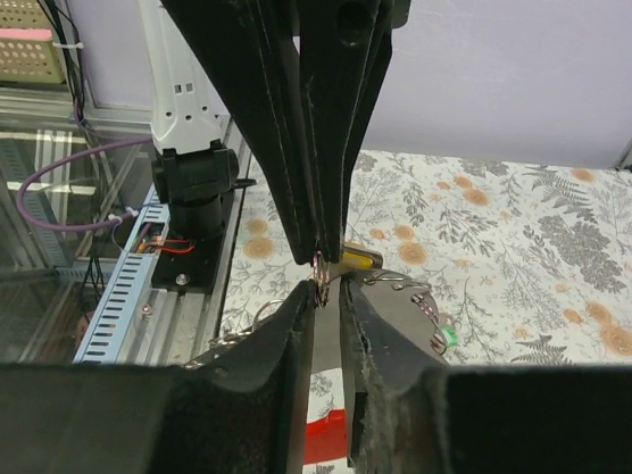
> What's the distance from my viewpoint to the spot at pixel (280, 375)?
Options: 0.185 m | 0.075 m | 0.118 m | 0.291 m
0.075 m
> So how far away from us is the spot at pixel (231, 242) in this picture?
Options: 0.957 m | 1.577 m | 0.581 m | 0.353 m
0.581 m
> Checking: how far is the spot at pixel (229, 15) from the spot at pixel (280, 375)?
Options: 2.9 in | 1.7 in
2.9 in
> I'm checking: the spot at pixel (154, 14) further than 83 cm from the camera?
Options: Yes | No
No
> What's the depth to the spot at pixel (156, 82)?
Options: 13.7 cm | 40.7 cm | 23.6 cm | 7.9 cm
40.7 cm
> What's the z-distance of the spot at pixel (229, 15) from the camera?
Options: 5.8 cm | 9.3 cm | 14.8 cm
9.3 cm
